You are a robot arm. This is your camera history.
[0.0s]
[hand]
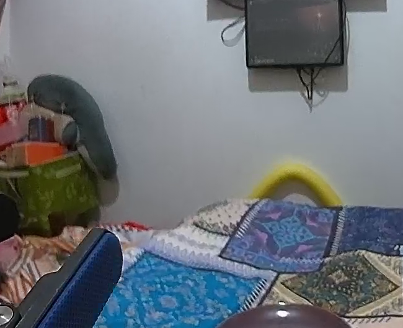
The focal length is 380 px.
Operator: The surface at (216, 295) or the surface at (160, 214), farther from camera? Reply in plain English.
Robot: The surface at (160, 214) lies farther out.
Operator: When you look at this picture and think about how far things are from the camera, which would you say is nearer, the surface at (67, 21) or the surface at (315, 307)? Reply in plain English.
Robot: I'd say the surface at (315, 307).
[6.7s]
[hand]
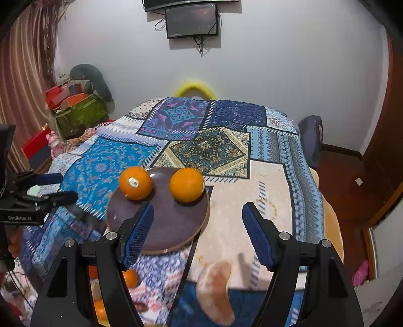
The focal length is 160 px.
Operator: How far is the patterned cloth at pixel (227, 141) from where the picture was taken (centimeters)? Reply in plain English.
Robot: Its depth is about 42cm.
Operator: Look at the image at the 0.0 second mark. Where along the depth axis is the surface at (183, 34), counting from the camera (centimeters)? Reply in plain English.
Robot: Estimated at 164cm.
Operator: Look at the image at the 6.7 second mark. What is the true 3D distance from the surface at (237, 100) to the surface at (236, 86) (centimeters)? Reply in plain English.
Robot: It comes to 13cm.
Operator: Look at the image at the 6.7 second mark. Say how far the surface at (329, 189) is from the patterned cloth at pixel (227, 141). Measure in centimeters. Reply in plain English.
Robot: That's roughly 118cm.
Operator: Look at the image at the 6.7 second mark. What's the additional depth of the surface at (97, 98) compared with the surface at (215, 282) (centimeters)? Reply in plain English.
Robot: Approximately 109cm.
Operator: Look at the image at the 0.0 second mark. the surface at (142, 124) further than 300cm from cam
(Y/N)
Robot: N
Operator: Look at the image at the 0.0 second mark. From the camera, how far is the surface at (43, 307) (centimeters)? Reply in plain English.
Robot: It's about 9cm away.
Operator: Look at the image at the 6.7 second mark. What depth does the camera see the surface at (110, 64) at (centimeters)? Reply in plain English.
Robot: Depth: 110cm.
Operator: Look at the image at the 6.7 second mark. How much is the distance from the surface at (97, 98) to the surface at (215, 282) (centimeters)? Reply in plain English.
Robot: I'd say 174cm.
